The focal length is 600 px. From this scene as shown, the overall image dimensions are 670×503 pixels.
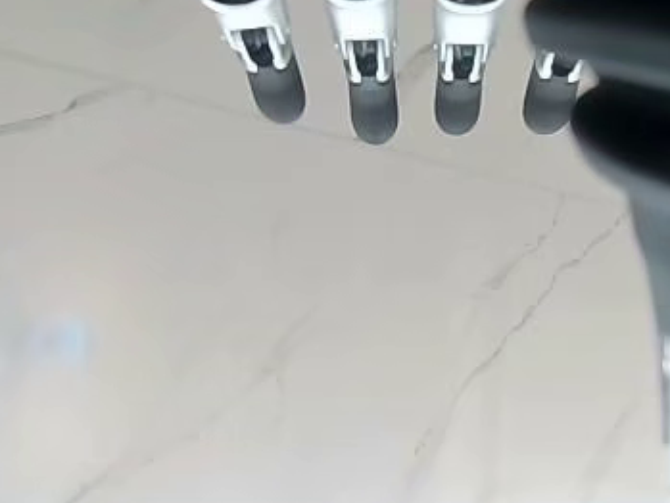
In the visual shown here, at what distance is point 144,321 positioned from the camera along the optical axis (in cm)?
86.9

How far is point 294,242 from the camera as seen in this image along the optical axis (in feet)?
3.161

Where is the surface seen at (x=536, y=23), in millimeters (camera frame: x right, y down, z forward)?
(24, -27, 69)

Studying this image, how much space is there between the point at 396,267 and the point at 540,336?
39.7 centimetres

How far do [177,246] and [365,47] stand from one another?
0.766 m

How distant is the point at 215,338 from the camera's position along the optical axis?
35.74 inches

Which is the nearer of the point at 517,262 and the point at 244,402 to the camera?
the point at 244,402

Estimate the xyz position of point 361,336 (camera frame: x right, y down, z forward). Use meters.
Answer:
(0.047, 0.142, 1.013)

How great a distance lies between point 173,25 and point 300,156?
24.4 cm

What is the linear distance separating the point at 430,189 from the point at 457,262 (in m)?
0.149

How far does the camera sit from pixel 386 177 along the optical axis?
1042 mm

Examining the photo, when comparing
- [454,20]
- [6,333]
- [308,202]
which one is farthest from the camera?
[308,202]

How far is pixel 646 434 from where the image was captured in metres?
1.393

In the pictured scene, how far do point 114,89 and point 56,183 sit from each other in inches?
5.57

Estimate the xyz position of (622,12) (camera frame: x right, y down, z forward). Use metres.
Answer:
(0.029, -0.025, 0.057)

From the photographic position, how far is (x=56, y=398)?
0.827 meters

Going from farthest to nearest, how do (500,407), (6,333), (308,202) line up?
(500,407) → (308,202) → (6,333)

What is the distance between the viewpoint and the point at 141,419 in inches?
34.09

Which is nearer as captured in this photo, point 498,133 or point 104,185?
point 104,185

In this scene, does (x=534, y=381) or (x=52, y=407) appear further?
(x=534, y=381)

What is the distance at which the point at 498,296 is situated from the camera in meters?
1.164

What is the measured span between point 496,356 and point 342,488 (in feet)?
1.265

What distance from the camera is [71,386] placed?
0.833 meters
